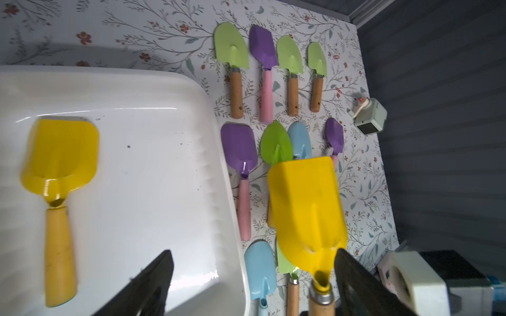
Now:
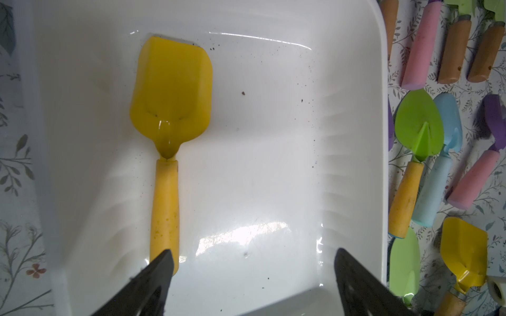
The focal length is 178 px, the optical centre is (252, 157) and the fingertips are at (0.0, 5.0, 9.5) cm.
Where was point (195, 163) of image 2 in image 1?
[87, 205]
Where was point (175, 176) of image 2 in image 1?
[64, 218]
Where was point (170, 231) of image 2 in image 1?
[63, 262]
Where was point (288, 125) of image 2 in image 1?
[172, 162]
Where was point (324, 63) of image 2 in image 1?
[192, 117]
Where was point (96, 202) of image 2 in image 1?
out of view
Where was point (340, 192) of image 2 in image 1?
[218, 205]
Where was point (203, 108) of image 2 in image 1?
[88, 163]
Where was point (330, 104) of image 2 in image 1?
[202, 143]
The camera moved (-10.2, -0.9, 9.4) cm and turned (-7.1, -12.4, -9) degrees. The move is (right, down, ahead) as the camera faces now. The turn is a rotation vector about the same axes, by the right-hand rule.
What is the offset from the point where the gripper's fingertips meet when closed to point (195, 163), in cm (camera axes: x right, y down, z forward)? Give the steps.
In image 1: (87, 205)
Lens distortion: small
Without the rotation = (87, 205) rotated by (7.1, 12.4, 9) degrees = (146, 157)
Shift in x = 146 - 195 = -49 px
Pixels from centre = 146 - 252 = -106 px
Depth = (focal length * move right - pixels from centre * move ahead) / shift = (178 * (-10.2) - (-106) * 9.4) / (-49) = (-1815.6 - (-996.4)) / (-49) = -819.2 / (-49) = 16.7 cm
Right of the camera = (x - centre x) * depth / focal length = (195 - 252) * 16.7 / 178 = -5.3 cm
Down from the camera = (y - centre y) * depth / focal length = (163 - 157) * 16.7 / 178 = 0.6 cm
Offset = (right, down, depth) - fingertips = (-5.3, 0.6, 16.7) - (0.0, 5.0, 9.5) = (-5.3, -4.4, 7.2) cm
Would closing now pinch that exact spot? no
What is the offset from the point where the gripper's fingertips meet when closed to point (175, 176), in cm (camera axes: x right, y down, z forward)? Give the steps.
In image 1: (64, 218)
Lens distortion: small
Without the rotation = (64, 218) rotated by (7.1, 12.4, 9) degrees = (130, 165)
Shift in x = 130 - 175 = -45 px
Pixels from centre = 130 - 252 = -122 px
Depth = (focal length * move right - pixels from centre * move ahead) / shift = (178 * (-10.2) - (-122) * 9.4) / (-45) = (-1815.6 - (-1146.8)) / (-45) = -668.8 / (-45) = 14.9 cm
Right of the camera ≈ -6.5 cm
Down from the camera ≈ 1.4 cm
Offset = (right, down, depth) - fingertips = (-6.5, 1.4, 14.9) - (0.0, 5.0, 9.5) = (-6.5, -3.6, 5.4) cm
Would closing now pinch that exact spot? no
